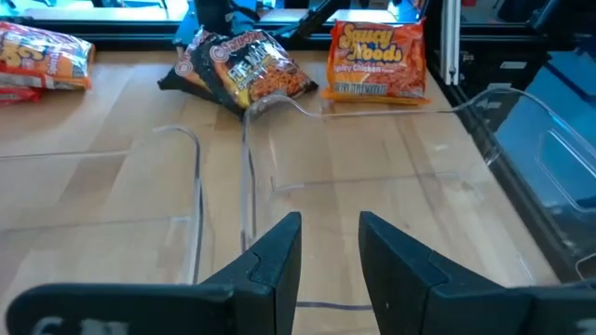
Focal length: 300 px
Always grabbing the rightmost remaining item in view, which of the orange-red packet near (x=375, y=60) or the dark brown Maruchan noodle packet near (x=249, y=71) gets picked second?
the dark brown Maruchan noodle packet
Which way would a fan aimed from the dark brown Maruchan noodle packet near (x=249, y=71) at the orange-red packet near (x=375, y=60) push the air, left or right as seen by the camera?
right
